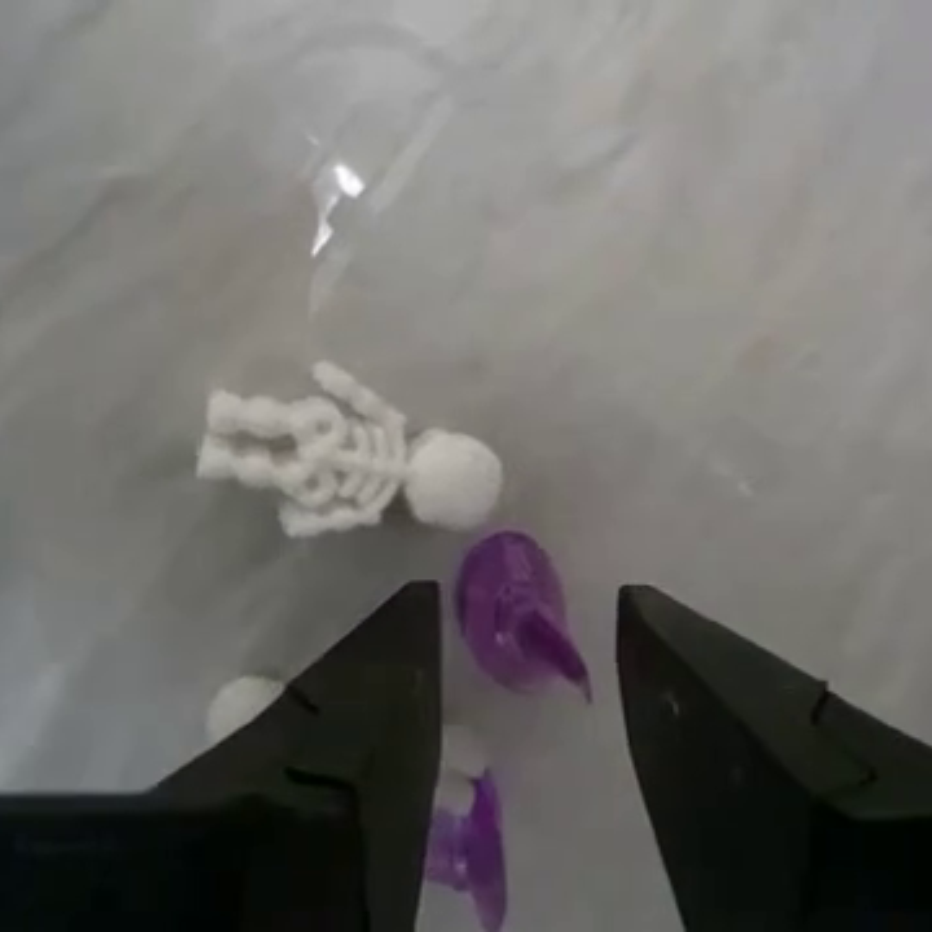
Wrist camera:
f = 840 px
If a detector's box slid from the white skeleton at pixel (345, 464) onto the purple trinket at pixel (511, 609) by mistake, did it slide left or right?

Right.

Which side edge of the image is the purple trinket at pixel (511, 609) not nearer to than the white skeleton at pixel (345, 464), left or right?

Left.

